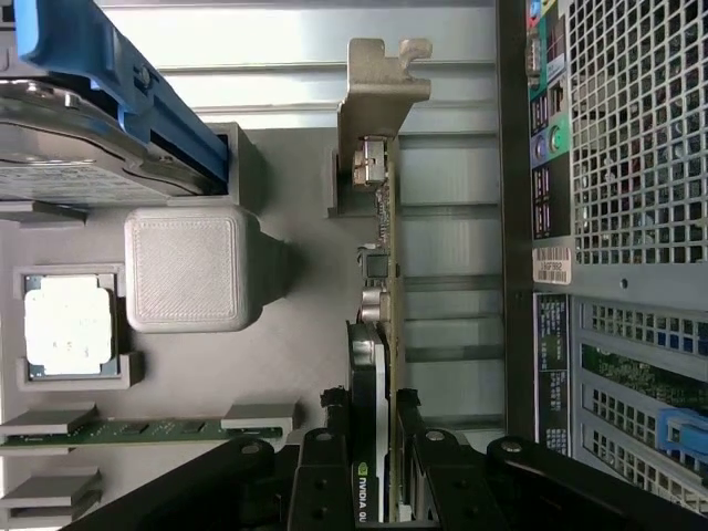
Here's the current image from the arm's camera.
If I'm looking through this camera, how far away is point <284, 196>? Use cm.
23.8
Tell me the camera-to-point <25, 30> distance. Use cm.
7.6
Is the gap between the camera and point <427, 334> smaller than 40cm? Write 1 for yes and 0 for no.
1
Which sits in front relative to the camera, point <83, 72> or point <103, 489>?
point <83, 72>
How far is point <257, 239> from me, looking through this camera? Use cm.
11.1
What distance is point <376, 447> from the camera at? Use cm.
14.0
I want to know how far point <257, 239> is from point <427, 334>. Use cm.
15.7
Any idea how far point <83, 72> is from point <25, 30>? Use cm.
1.1
